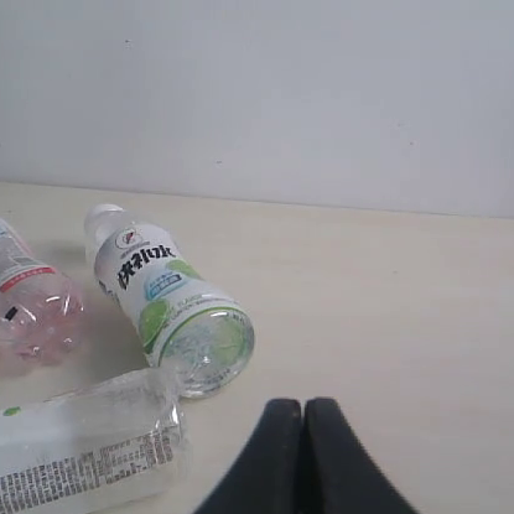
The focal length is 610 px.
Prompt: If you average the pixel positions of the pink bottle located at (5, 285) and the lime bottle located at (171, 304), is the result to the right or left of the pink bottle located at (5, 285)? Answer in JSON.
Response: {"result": "right"}

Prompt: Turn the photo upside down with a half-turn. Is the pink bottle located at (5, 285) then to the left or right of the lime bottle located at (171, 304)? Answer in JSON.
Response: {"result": "right"}

